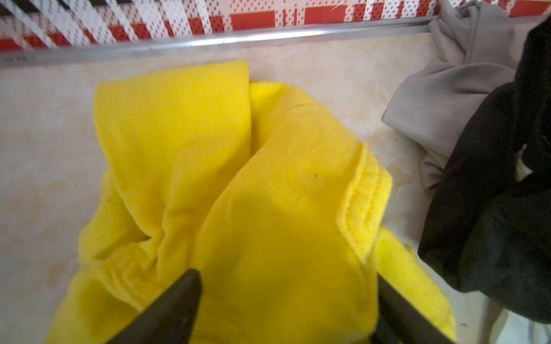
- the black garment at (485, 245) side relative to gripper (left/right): right
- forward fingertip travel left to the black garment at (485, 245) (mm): 30
